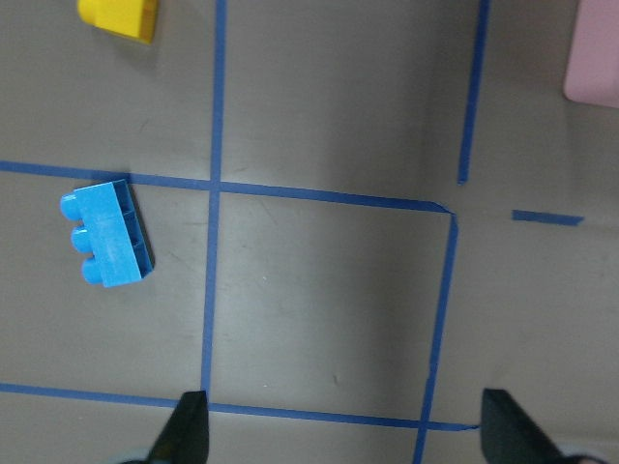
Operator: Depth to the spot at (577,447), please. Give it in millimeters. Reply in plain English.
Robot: The range from the camera to the spot at (577,447) is 505 millimeters.
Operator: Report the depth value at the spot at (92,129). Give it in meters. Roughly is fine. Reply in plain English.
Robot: The estimated depth of the spot at (92,129) from the camera is 0.42 meters.
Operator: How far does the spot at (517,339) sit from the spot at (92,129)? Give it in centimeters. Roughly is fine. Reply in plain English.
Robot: Measured in 3D, the distance from the spot at (92,129) to the spot at (517,339) is 48 centimeters.
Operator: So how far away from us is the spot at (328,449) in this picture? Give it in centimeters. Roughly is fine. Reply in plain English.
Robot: The range from the camera to the spot at (328,449) is 50 centimeters.
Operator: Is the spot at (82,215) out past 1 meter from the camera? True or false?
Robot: false
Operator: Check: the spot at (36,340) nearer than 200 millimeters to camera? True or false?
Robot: false
